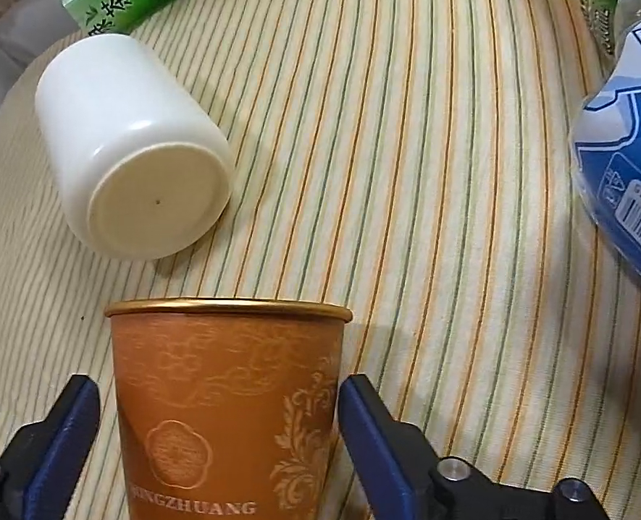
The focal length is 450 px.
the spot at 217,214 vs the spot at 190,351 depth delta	9 cm.
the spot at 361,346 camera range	15 cm.
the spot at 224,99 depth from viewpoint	21 cm.
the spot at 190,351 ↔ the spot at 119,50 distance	15 cm.
